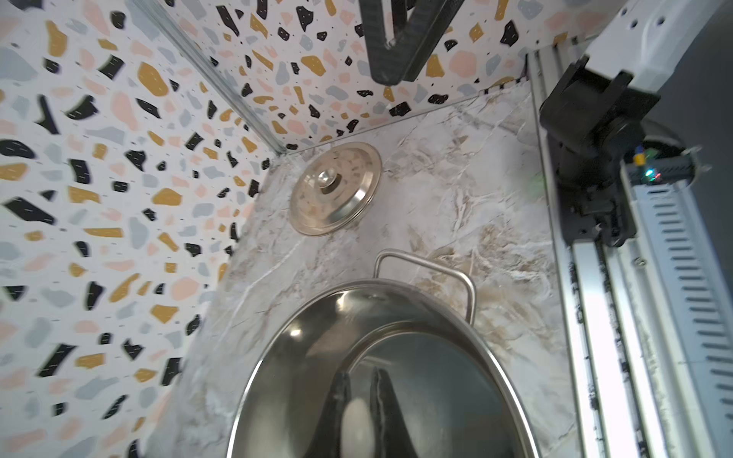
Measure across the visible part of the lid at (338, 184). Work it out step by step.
Physical size ≈ 25.7 cm
Opposite edges: (295, 228), (374, 148)
Apparent size = √((374 - 295)² + (228 - 148)²) = 112 px
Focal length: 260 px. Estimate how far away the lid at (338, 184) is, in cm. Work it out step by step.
Distance = focal length × physical size / apparent size = 260 × 25.7 / 112 = 59.7 cm
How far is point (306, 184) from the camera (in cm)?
65.3
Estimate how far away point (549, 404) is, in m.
0.278
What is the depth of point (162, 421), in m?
0.523
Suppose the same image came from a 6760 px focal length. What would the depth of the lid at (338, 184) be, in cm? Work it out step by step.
Distance = focal length × physical size / apparent size = 6760 × 25.7 / 112 = 1551.2 cm
